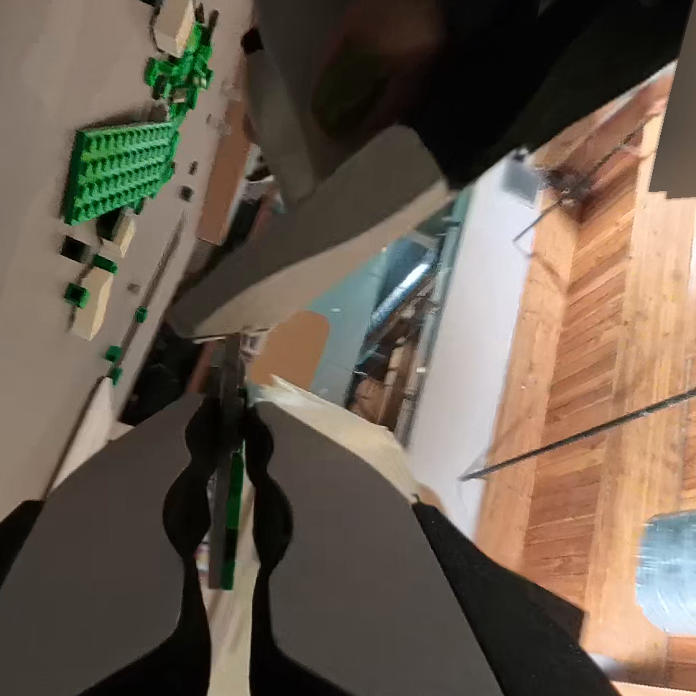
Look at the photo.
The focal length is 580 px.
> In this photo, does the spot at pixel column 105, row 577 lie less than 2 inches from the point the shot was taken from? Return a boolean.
false
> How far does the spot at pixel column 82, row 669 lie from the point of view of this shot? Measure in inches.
about 2.2 inches
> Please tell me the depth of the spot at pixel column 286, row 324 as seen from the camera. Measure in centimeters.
about 215.7 centimeters
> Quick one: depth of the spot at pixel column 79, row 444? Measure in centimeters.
about 40.2 centimeters
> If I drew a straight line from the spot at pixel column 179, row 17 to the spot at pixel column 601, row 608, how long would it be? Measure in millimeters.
about 3485 millimeters
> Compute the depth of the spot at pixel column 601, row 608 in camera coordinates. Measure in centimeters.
about 309.8 centimeters
